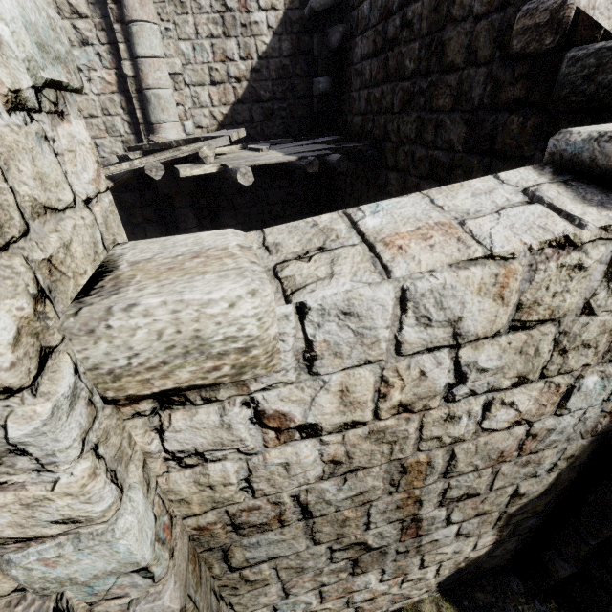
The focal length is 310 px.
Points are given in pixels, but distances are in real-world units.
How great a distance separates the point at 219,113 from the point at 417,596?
11.0 m

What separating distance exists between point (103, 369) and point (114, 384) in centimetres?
8

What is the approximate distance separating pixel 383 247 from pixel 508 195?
81cm

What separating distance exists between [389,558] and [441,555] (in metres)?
0.75

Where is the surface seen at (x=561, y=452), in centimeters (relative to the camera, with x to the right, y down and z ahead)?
(223, 128, 267)

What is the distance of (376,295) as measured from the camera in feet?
4.39

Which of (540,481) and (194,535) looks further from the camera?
(540,481)

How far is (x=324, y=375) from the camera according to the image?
4.98 ft

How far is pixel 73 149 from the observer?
1359 millimetres

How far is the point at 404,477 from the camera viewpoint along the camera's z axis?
2242mm

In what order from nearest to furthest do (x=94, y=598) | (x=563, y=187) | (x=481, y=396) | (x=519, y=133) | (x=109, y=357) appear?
(x=109, y=357) < (x=94, y=598) < (x=563, y=187) < (x=481, y=396) < (x=519, y=133)

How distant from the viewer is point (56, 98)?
1.30 m

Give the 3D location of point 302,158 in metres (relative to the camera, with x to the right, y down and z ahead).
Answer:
(-0.06, -2.68, 5.55)

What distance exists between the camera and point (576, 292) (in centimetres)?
163

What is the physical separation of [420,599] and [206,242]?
17.4 ft

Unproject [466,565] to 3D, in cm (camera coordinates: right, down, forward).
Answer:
(197, 319, 376)

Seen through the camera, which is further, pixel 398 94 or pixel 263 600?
pixel 398 94

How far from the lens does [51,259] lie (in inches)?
41.4

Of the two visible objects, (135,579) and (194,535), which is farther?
(194,535)

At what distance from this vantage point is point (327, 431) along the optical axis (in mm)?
1753

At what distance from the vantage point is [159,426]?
1.44m

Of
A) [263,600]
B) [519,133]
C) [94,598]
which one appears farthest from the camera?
[519,133]

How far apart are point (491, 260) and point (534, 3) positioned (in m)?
3.47
